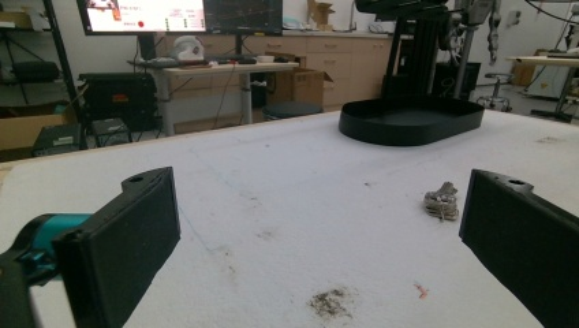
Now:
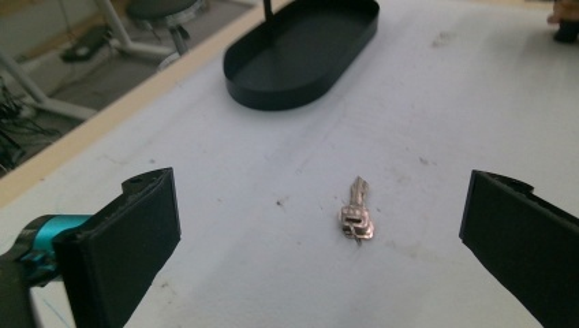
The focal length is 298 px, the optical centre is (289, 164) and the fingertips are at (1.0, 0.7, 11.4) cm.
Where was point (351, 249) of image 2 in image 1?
[433, 222]
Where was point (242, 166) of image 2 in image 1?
[339, 161]
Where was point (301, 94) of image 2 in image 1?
[401, 138]
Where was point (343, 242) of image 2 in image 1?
[425, 216]
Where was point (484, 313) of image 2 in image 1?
out of view
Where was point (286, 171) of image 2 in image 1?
[377, 171]
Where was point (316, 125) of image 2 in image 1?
[411, 156]
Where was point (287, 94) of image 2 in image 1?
[390, 131]
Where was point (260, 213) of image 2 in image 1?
[348, 185]
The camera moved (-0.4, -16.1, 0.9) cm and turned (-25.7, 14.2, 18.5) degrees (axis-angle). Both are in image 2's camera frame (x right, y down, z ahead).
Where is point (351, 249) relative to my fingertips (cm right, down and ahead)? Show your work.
Match in image 1: (433, 222)
Lens distortion: small
Corrected for the turn = (433, 222) rotated by (25.7, -14.2, -18.5) degrees = (343, 52)
Disparity in y = 52 - 249 = -197 px
Pixels from centre = 52 - 164 = -112 px
Depth = (focal length * move down - pixels from centre * move ahead) / disparity = (298 * (-16.1) - (-112) * 0.9) / (-197) = (-4797.8 - (-100.8)) / (-197) = -4697 / (-197) = 23.8 cm
Right of the camera = (x - centre x) * depth / focal length = (351 - 289) * 23.8 / 298 = 5.0 cm
Down from the camera = (y - centre y) * depth / focal length = (249 - 164) * 23.8 / 298 = 6.8 cm
From the fingertips = (right, down, depth) - fingertips = (5.0, 6.8, 23.8) - (1.0, 0.7, 11.4) = (4.0, 6.1, 12.4) cm
Between the fingers? no
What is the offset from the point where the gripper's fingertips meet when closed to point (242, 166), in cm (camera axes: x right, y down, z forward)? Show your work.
Match in image 1: (339, 161)
Lens distortion: small
Corrected for the turn = (339, 161) rotated by (25.7, -14.2, -18.5) degrees = (239, 14)
Disparity in y = 14 - 166 = -152 px
Pixels from centre = 14 - 164 = -150 px
Depth = (focal length * move down - pixels from centre * move ahead) / disparity = (298 * (-16.1) - (-150) * 0.9) / (-152) = (-4797.8 - (-135)) / (-152) = -4662.8 / (-152) = 30.7 cm
Right of the camera = (x - centre x) * depth / focal length = (242 - 289) * 30.7 / 298 = -4.8 cm
Down from the camera = (y - centre y) * depth / focal length = (166 - 164) * 30.7 / 298 = 0.2 cm
From the fingertips = (right, down, depth) - fingertips = (-4.8, 0.2, 30.7) - (1.0, 0.7, 11.4) = (-5.8, -0.5, 19.3) cm
Between the fingers? no
